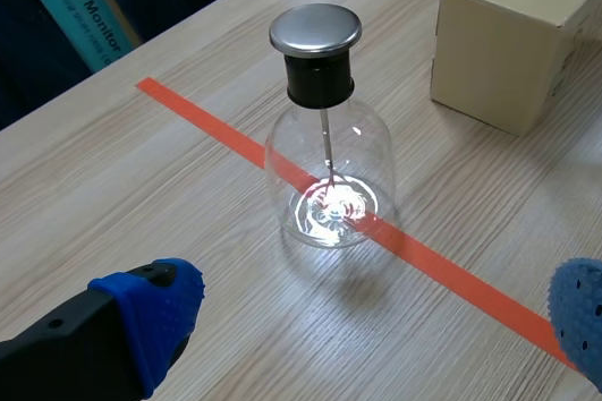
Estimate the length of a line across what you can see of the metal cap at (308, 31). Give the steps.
Actual size ≈ 4.8 cm
Edge pixels: (270, 31), (361, 31)
Size in pixels = 361 - 270 = 91 px
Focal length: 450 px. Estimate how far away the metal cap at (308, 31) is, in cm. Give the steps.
Distance = focal length × actual size / size in pixels = 450 × 4.8 / 91 = 23.7 cm
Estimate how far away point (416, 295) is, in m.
0.313
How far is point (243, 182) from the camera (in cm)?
38.8
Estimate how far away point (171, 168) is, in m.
0.407
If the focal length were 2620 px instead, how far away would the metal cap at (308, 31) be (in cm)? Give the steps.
Distance = focal length × actual size / size in pixels = 2620 × 4.8 / 91 = 138.2 cm
